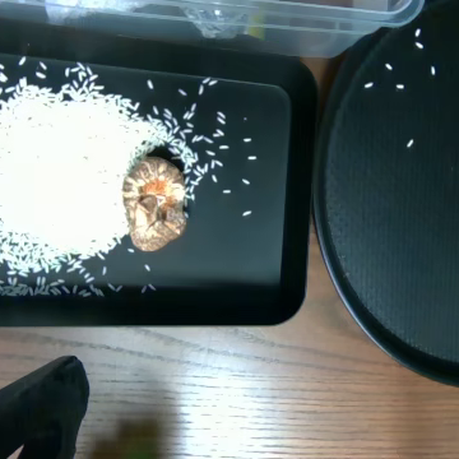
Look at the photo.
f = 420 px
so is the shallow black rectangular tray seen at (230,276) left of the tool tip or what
Yes.
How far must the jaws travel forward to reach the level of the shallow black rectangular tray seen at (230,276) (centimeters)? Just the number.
20.4
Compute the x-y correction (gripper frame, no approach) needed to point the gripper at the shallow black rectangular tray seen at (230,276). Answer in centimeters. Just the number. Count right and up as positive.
[-4.1, -10.2]
